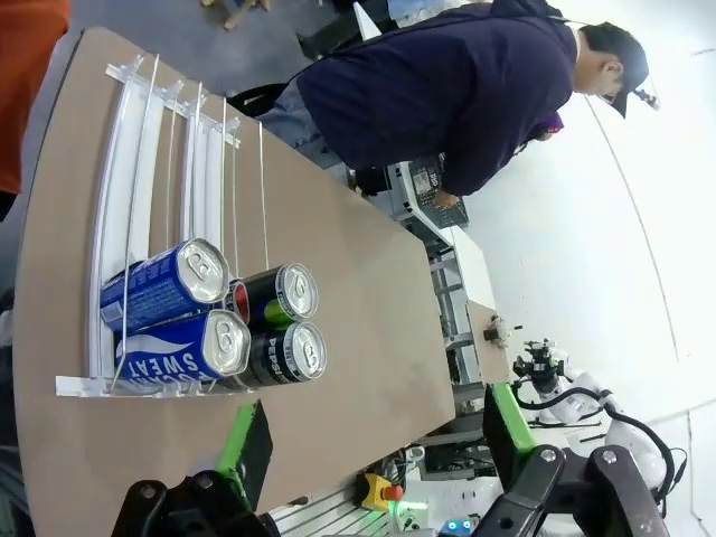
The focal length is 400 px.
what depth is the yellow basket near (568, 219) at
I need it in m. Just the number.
not found
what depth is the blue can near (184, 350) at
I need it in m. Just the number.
0.3
